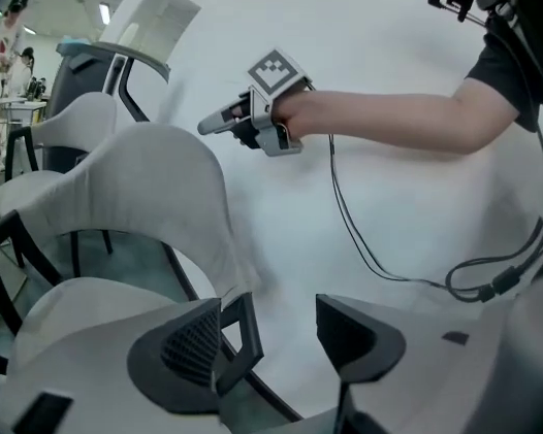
- camera to the surface at 263,279 distance pls
Measure in centimeters. Reply in plain English.
- Close to 44.5 centimeters.
- camera to the surface at 152,244 distance pls
Measure in centimeters. Reply in plain English.
- Close to 86.9 centimeters.
- camera to the surface at 286,234 distance pls
Measure in centimeters. Reply in plain English.
- Close to 40.3 centimeters.
- camera to the surface at 267,345 distance pls
Measure in centimeters. Reply in plain English.
- Close to 43.0 centimeters.
